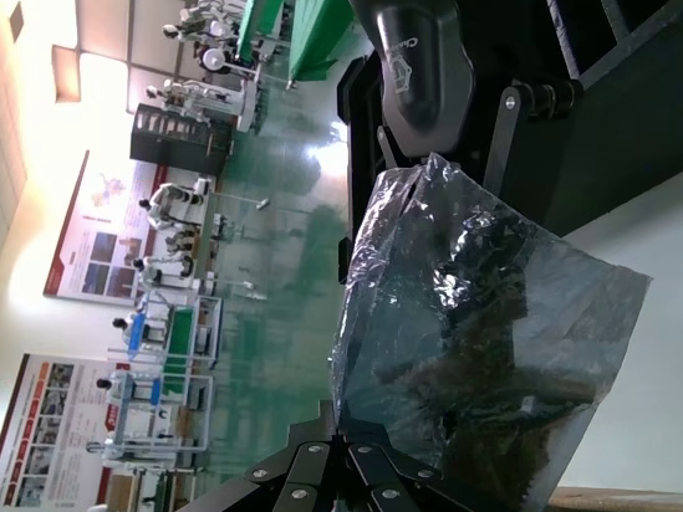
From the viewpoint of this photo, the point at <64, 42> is 288.8 inches away.
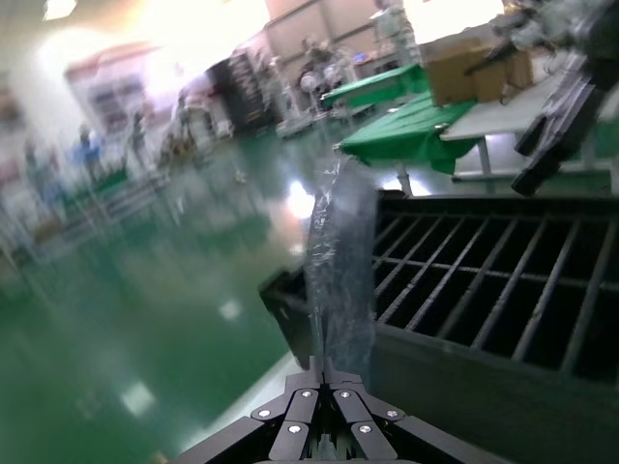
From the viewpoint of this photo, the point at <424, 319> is 17.8 inches away.
